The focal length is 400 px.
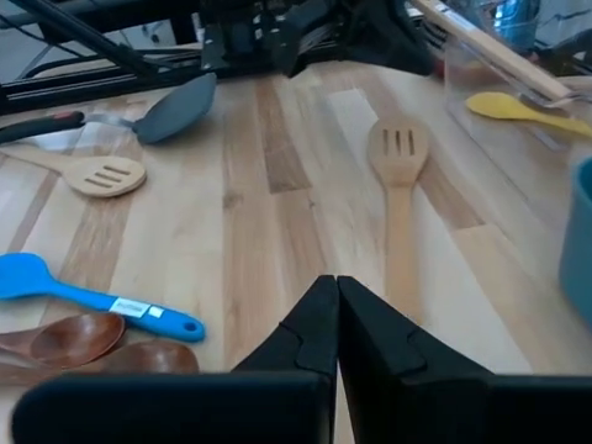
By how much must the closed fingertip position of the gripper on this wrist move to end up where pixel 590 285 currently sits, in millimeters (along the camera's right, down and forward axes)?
(152, 16, 110)

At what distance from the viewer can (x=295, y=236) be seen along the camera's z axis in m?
0.32

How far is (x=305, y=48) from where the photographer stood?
0.30m

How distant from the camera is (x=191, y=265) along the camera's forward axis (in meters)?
0.31

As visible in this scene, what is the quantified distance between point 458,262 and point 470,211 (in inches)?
2.26

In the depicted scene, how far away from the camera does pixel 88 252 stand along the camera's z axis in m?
0.34

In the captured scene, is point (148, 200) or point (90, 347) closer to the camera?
point (90, 347)

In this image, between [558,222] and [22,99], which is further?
[22,99]

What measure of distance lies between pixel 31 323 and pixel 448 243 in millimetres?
310

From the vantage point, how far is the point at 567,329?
0.777ft

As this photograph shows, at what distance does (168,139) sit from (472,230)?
338 millimetres

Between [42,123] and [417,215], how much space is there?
0.44m

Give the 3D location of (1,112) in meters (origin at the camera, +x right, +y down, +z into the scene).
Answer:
(-0.418, -0.155, 0.568)

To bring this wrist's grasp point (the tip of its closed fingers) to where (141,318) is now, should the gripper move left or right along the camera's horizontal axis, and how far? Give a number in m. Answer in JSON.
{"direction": "left", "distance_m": 0.114}

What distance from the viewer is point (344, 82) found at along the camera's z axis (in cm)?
52.7

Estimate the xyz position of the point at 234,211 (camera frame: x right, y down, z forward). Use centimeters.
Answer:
(-5.4, -0.9, 35.5)

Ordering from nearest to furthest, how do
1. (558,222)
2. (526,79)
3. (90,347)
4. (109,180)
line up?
(90,347) < (558,222) < (526,79) < (109,180)

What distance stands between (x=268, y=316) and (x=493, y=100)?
347 millimetres

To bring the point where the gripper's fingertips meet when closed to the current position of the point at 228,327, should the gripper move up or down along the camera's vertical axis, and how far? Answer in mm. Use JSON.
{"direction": "down", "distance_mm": 51}

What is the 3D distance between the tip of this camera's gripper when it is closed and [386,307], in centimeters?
2.9

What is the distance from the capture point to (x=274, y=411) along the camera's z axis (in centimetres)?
3.4

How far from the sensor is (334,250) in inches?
12.10

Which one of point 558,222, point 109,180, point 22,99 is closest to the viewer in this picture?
point 558,222

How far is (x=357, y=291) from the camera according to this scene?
0.09 m

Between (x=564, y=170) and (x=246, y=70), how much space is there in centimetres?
41.6

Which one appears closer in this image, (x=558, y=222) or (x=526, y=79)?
(x=558, y=222)

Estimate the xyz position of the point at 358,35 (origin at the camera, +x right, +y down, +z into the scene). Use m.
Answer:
(0.051, -0.154, 0.330)
